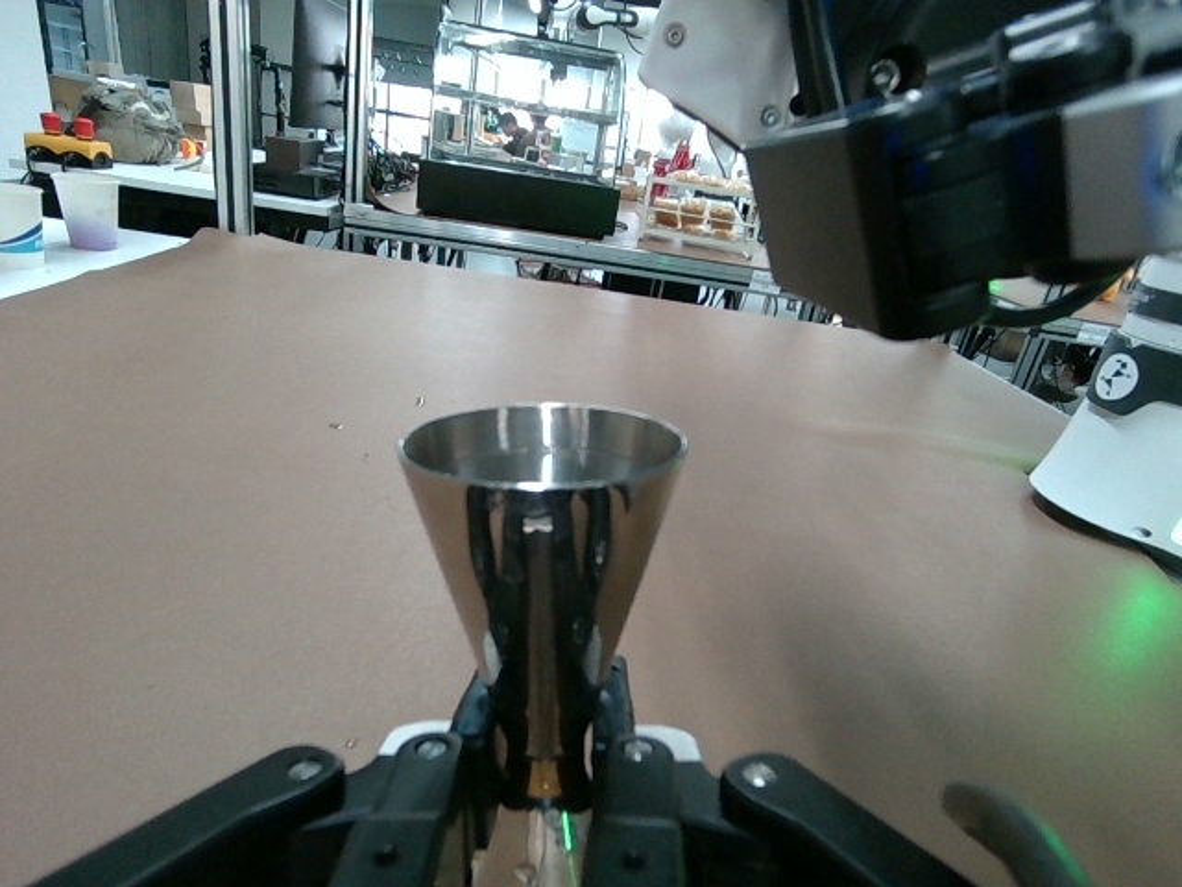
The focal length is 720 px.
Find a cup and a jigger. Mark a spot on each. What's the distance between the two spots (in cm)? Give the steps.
Cup: pixel (87, 198), depth ≈ 93.2 cm
Jigger: pixel (540, 498), depth ≈ 9.6 cm
Offset across the image ≈ 74.3 cm
Depth offset = 93.2 − 9.6 = 83.6 cm
Straight-line distance = √(offset across the image² + depth offset²) = √(74.3² + 83.6²) = 111.8 cm
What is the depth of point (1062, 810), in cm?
29.6
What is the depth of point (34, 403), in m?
0.49
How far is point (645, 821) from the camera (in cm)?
9.4
